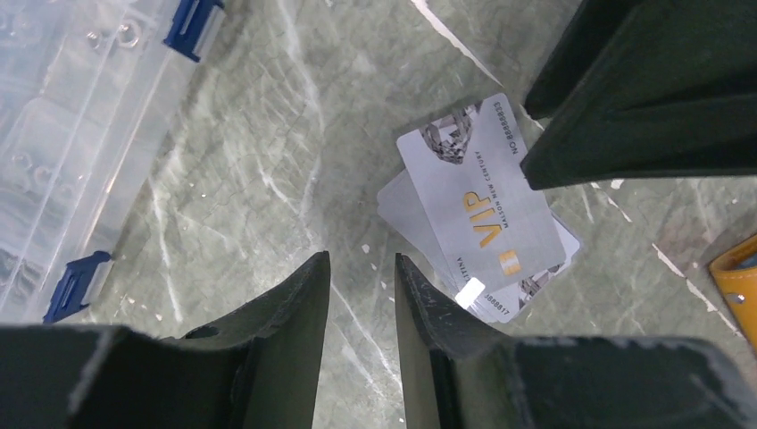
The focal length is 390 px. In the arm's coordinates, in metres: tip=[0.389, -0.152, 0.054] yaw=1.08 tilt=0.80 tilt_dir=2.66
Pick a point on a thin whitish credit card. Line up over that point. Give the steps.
Thin whitish credit card: pixel (490, 216)
Where the gripper would land: (365, 244)
Gap right in the image ≈ 0.059 m
Gap up in the image ≈ 0.015 m
Image right, in the arm's axes = (cos(yaw), sin(yaw)) = (cos(1.08), sin(1.08)) = (0.471, 0.882)
Image up, in the arm's axes = (-sin(yaw), cos(yaw)) = (-0.882, 0.471)
Move = gap right × image right + gap up × image up = 0.059 × (0.471, 0.882) + 0.015 × (-0.882, 0.471) = (0.015, 0.059) m
Target = tip + move = (0.389, -0.152) + (0.015, 0.059) = (0.404, -0.093) m
Length of the move = √(0.015² + 0.059²) = 0.061 m
Already lined up (within 0.02 m)? 0.061 ≥ 0.02, so no
